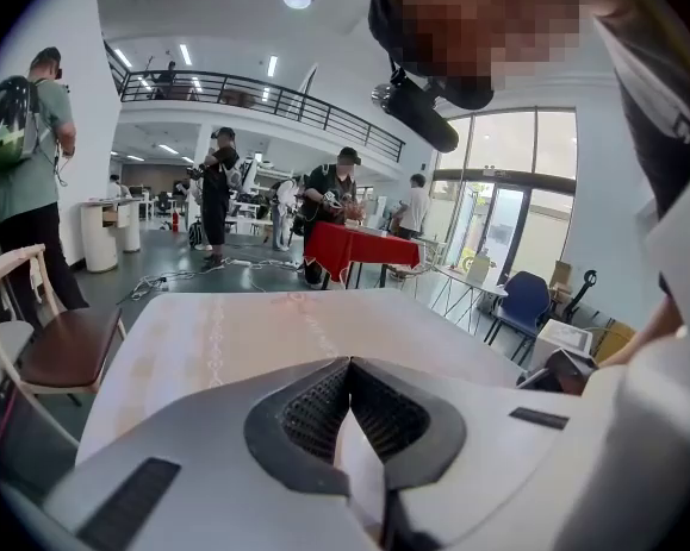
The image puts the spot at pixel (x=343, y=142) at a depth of 397 cm.
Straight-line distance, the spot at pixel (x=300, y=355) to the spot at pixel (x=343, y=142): 515 cm.
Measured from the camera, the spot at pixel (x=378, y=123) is 440 cm away.
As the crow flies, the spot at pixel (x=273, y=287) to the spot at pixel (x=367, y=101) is 587 cm.
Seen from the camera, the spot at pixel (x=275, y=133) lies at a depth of 329 cm.
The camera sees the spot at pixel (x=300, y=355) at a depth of 25 cm.
